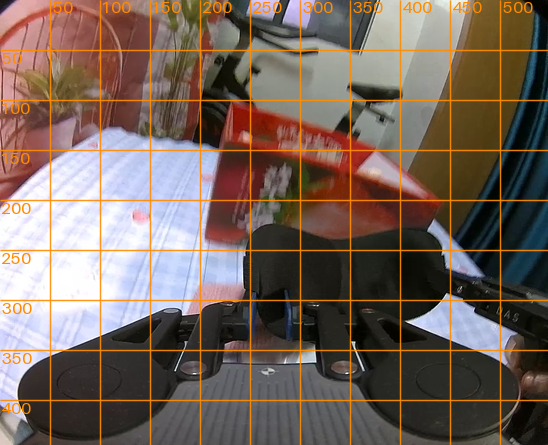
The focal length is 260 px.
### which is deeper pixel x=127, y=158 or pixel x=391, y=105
pixel x=391, y=105

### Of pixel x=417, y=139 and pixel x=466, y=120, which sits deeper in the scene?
pixel x=417, y=139

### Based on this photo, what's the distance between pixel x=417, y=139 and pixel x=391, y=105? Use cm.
41.9 cm

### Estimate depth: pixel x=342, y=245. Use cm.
19.8 cm

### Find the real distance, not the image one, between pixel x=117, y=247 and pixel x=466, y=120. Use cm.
97.6 cm

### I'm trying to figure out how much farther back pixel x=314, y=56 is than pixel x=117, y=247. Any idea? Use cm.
89.5 cm

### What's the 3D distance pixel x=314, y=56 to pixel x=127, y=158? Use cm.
115.6 cm

